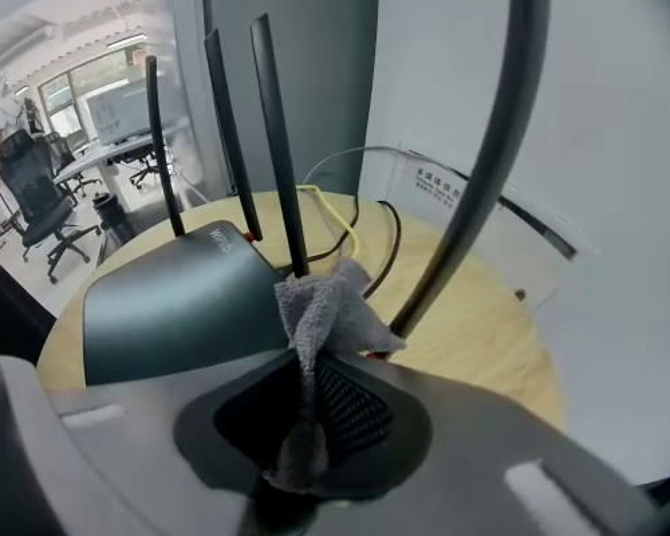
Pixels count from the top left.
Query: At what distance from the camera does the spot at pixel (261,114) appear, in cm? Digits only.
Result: 31.9
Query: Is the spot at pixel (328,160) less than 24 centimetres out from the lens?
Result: Nope
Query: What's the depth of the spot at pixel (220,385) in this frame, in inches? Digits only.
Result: 2.5
